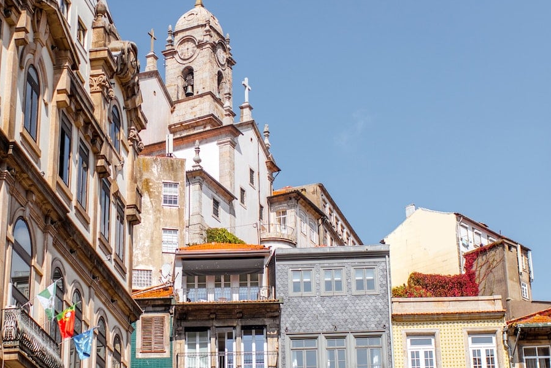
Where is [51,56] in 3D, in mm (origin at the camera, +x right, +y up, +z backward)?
(-7045, 4022, -37547)

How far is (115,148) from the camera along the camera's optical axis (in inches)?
1741

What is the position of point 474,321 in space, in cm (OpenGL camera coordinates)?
(994, -686, -6218)

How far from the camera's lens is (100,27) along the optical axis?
4284 centimetres

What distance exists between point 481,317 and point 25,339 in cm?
3513

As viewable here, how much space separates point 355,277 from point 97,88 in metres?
25.6

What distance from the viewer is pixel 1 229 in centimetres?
3209

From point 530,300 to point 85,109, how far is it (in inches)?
1790

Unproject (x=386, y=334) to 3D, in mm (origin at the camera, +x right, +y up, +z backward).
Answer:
(5547, -7584, -62152)

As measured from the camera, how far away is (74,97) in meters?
38.6

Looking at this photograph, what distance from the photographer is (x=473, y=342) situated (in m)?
61.9

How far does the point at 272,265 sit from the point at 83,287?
2677 cm

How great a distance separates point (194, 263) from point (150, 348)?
521 centimetres

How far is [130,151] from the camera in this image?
45922 millimetres

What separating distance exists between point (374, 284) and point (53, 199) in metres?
31.0

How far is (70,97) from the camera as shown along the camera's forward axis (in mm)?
38113

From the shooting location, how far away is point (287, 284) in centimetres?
6406

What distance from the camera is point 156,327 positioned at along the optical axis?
62959 millimetres
